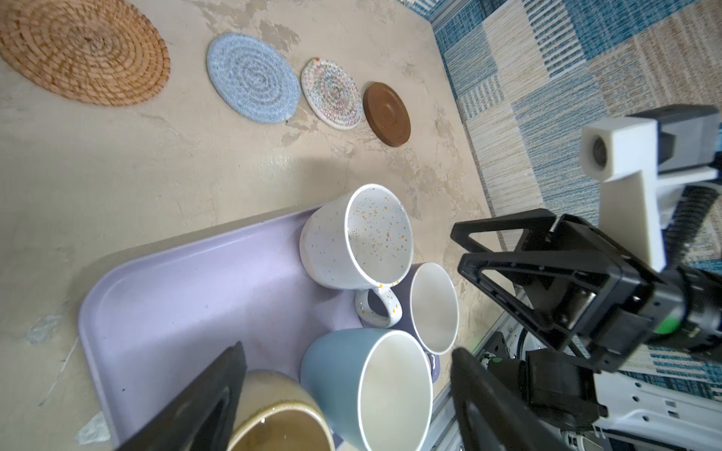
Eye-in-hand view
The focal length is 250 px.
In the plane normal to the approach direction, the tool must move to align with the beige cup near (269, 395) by 4.6 cm to the left and 7.2 cm down.
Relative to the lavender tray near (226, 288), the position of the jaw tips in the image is lower.
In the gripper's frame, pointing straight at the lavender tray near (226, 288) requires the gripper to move down.
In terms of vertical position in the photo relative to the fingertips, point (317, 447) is further down.
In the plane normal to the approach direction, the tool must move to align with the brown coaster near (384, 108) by 7.2 cm to the right and 5.0 cm up.
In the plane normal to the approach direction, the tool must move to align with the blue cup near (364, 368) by 1.4 cm to the right and 7.6 cm down.
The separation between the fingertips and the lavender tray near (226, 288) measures 17.1 cm.
